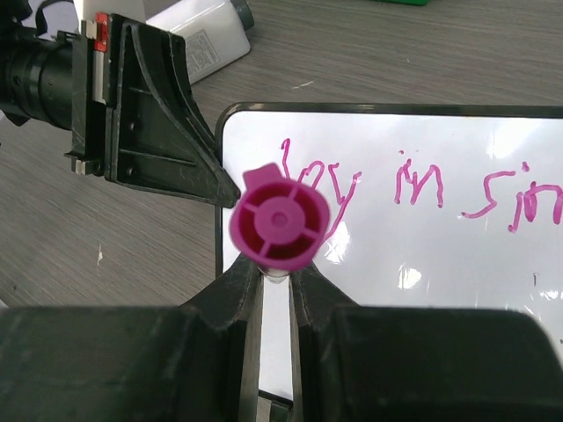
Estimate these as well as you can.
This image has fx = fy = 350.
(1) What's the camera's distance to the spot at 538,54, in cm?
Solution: ~32.1 centimeters
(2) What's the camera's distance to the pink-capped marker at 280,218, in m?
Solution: ~0.059 meters
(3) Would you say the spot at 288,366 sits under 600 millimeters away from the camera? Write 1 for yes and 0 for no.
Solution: 1
